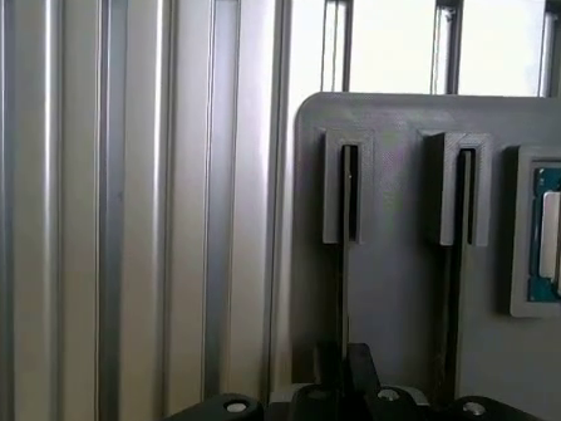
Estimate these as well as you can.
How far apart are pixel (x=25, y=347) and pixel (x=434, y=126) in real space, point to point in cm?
16.7 cm

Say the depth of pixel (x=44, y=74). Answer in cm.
17.8 cm

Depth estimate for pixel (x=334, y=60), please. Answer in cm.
17.8 cm

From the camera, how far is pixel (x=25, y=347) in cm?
18.2 cm

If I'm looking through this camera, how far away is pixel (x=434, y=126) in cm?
16.9 cm

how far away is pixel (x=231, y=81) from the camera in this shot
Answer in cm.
17.9 cm

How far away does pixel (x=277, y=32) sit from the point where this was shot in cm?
17.6 cm

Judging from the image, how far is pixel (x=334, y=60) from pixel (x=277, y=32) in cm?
2.3 cm

